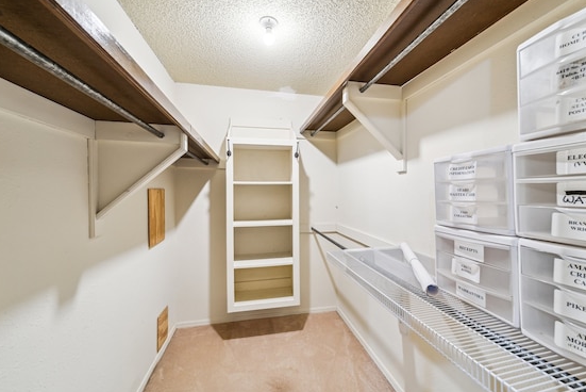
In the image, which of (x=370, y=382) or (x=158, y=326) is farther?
(x=158, y=326)

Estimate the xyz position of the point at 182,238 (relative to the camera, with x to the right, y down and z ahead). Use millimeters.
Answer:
(-1011, 390, 2383)

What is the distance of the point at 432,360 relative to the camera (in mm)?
1165

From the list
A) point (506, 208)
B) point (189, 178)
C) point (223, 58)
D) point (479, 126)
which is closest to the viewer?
point (506, 208)

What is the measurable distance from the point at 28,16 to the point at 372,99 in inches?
50.8

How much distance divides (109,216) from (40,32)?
0.96 metres

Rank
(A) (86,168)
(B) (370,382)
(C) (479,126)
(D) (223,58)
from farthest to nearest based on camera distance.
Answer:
(D) (223,58) > (B) (370,382) > (A) (86,168) > (C) (479,126)

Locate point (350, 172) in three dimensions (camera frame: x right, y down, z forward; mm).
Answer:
(540, -221, 2272)

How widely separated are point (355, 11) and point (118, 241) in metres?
1.82

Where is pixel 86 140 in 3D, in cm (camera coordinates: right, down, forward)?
(-94, -26, 121)

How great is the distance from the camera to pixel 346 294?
7.58 feet

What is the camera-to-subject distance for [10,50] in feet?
2.08

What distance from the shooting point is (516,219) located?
0.62m

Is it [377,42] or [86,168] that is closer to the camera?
[377,42]

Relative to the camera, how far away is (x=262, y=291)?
242 cm

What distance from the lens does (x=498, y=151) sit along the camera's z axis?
0.66 meters

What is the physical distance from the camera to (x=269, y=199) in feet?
8.16

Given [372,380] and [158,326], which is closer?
[372,380]

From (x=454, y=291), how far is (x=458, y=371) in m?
0.47

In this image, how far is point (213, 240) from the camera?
7.98 ft

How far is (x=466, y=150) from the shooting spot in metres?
0.98

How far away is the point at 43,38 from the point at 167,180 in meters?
1.64

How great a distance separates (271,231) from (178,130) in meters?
1.36
